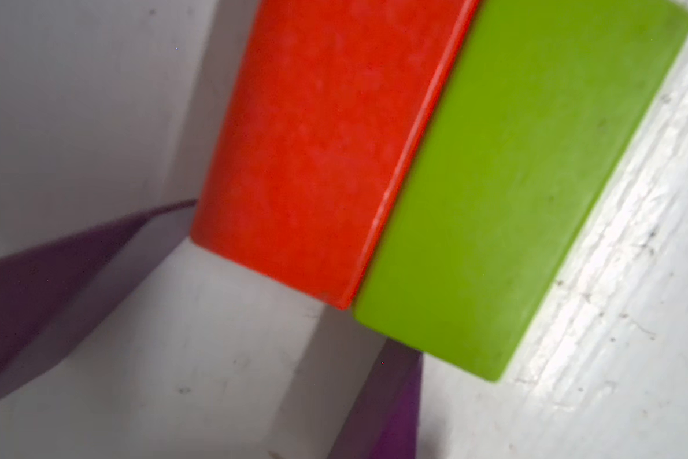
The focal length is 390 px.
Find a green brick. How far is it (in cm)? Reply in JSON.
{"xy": [576, 39], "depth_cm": 5.6}
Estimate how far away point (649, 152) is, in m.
0.087
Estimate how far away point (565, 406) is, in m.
0.104
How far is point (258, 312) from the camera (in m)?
0.099
